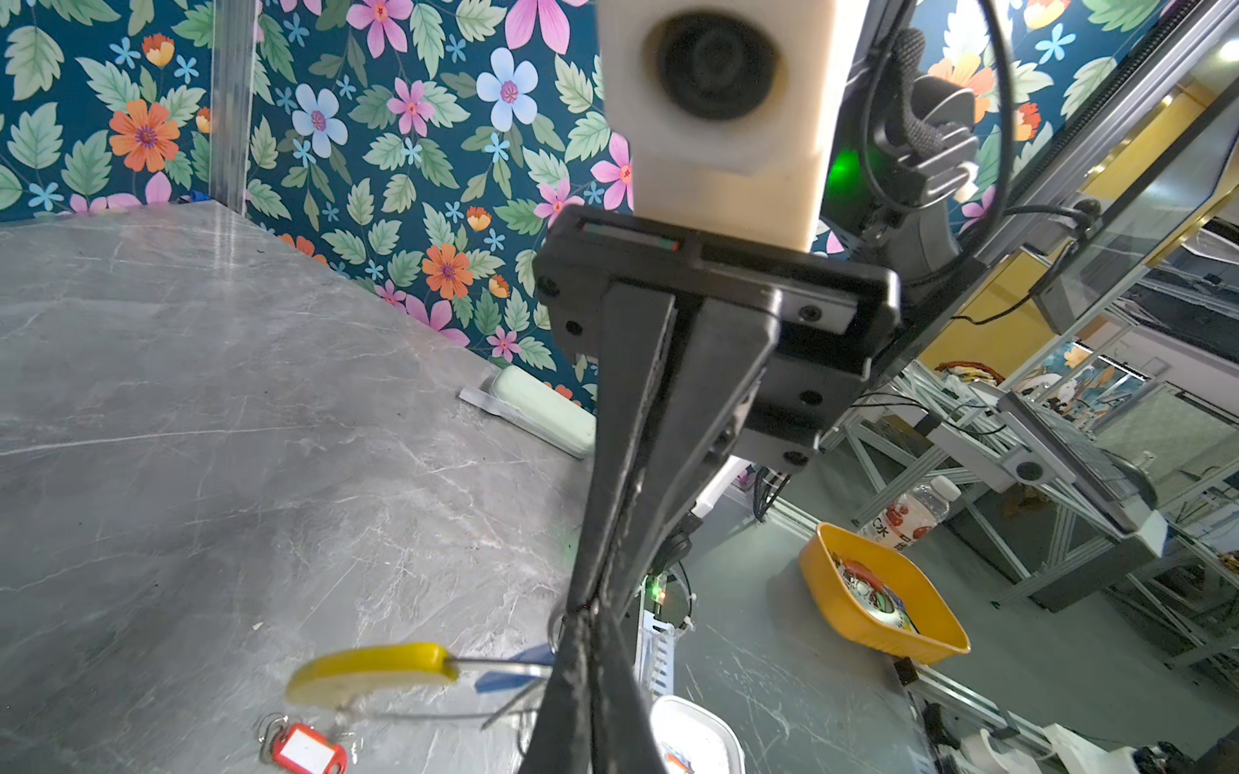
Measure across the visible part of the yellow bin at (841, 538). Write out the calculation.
Actual size ≈ 25.9 cm
Opposite edges: (800, 565), (965, 633)
Apparent size = √((965 - 800)² + (633 - 565)²) = 178 px
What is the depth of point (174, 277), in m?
0.522
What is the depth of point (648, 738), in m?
0.063
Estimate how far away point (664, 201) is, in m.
0.120
